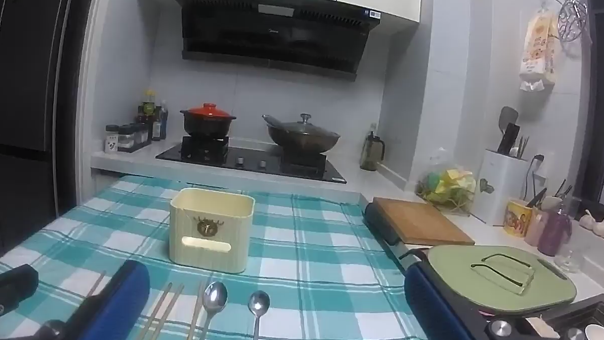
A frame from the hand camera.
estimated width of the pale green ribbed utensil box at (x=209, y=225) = 15 cm.
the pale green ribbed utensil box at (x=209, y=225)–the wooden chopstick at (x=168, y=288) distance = 14 cm.
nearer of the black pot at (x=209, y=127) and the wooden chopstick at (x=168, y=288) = The wooden chopstick.
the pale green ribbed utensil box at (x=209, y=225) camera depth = 55 cm.
